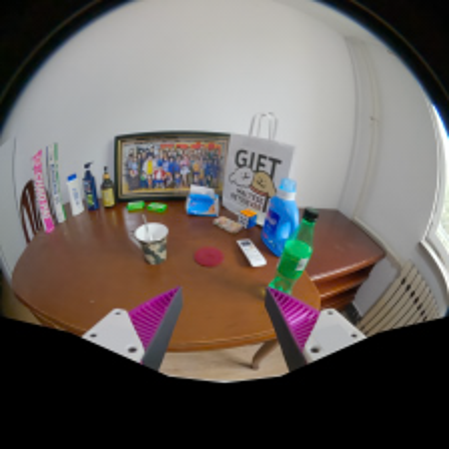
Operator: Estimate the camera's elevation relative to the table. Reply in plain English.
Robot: The camera is at 14.1 inches.
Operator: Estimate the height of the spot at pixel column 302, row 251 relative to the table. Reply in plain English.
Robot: It's 6.7 inches up.
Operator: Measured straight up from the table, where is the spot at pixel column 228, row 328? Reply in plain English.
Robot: It's 0.0 inches up.
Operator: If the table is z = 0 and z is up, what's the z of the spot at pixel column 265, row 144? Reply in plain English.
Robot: Its height is 13.2 inches.
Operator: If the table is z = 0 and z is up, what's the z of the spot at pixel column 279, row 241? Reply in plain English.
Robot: Its height is 2.2 inches.
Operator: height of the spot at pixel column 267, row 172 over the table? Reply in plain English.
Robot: Its height is 9.0 inches.
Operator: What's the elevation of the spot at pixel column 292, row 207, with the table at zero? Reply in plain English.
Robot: It's 6.7 inches up.
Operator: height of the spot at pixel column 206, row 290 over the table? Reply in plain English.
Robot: Its height is 0.0 inches.
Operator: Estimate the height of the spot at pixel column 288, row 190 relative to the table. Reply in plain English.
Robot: Its height is 8.6 inches.
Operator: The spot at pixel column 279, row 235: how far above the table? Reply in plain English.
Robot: It's 2.7 inches up.
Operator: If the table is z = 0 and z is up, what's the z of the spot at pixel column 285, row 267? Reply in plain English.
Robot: Its height is 4.8 inches.
